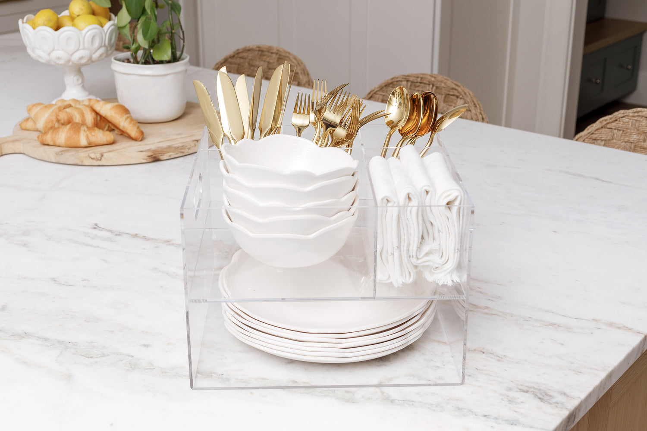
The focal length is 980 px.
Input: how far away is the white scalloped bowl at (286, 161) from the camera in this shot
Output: About 46.4 in
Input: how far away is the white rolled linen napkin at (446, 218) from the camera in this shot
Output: About 42.1 in
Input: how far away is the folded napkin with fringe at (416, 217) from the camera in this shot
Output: About 42.1 in
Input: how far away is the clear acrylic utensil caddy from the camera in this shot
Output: About 44.5 in
